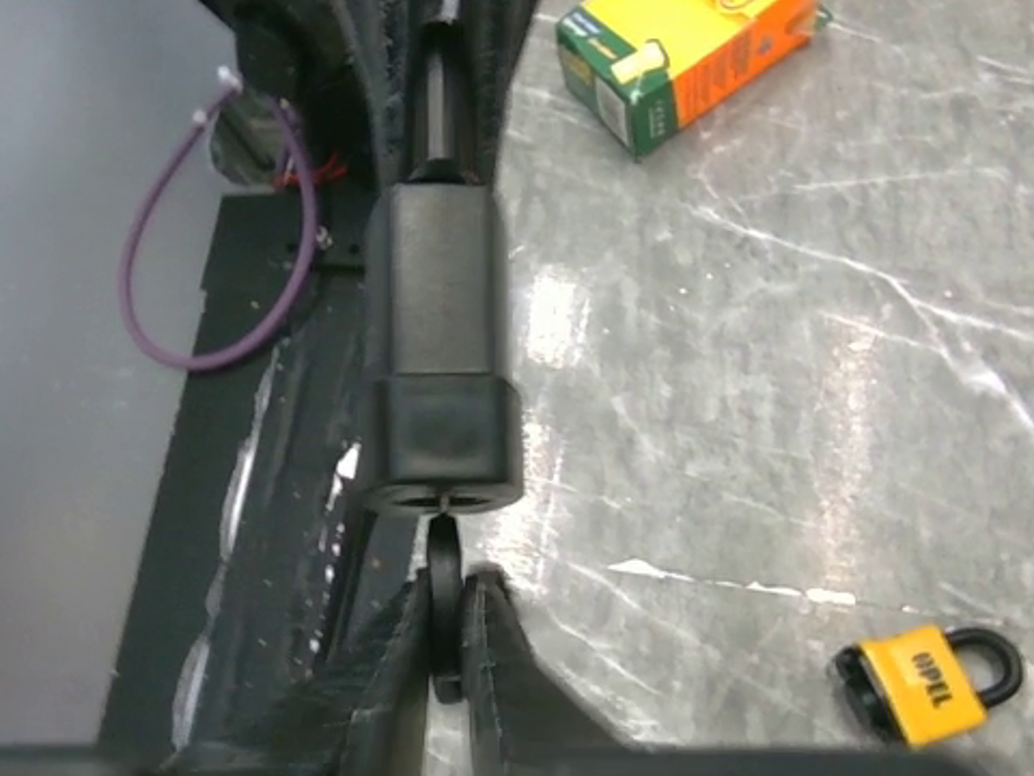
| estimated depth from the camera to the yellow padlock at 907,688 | 34.3 cm |
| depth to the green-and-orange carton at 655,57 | 42.3 cm |
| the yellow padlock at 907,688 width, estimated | 4.4 cm |
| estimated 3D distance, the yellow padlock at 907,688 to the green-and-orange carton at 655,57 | 32.2 cm |
